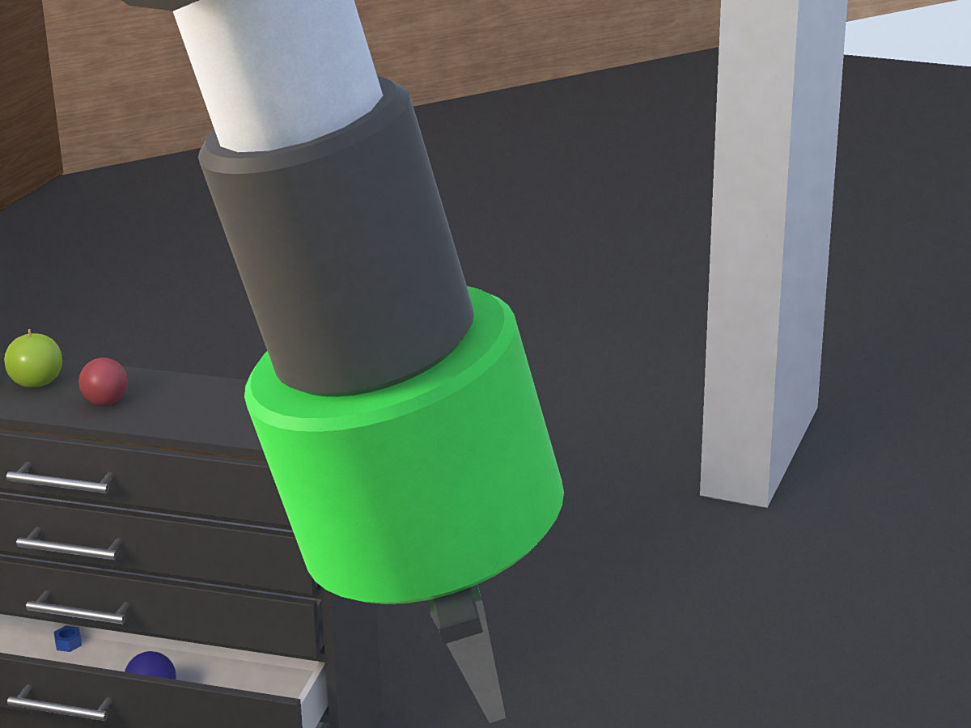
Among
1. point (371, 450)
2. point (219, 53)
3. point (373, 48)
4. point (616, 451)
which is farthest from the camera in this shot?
point (373, 48)

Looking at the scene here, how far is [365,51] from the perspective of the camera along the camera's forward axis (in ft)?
1.591

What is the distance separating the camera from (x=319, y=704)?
2.220 meters

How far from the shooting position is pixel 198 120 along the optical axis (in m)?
4.347

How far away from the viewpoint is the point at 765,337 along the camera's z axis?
107.36 inches

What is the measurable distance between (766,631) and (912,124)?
2.215 meters

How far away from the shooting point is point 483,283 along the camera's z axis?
11.943 feet

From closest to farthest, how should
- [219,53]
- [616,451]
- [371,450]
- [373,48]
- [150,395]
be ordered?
[219,53]
[371,450]
[150,395]
[616,451]
[373,48]

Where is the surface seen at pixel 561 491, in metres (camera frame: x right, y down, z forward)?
(0.023, 0.038, 0.548)

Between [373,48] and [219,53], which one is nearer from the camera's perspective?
[219,53]

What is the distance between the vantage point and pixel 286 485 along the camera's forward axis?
0.524 m

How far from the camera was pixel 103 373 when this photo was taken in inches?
85.10

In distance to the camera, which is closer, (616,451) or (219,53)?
(219,53)

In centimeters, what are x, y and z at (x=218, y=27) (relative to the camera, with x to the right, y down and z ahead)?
(-6.7, -8.5, 46.4)

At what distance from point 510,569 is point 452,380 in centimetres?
223.1

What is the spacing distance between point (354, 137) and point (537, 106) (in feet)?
13.729

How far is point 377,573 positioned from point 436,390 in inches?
2.32

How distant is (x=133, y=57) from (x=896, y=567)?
229.1cm

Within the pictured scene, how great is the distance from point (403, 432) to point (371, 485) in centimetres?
1.9

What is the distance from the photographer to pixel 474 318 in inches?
20.86

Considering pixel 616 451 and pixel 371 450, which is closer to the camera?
pixel 371 450

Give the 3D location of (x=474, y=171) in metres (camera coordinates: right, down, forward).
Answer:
(-0.025, -0.439, 4.203)

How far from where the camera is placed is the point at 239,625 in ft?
7.205
